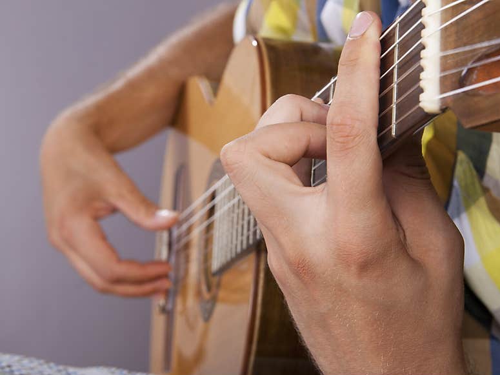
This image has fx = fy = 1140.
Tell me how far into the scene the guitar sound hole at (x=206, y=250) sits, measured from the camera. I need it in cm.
About 83.1 centimetres
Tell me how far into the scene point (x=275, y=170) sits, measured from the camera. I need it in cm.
About 54.6 centimetres
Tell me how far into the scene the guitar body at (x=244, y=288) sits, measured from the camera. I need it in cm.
About 73.6 centimetres
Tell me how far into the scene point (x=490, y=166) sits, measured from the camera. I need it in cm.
About 62.9 centimetres
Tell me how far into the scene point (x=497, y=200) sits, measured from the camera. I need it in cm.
About 62.8 centimetres
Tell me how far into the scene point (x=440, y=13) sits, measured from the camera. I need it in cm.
About 47.9 centimetres
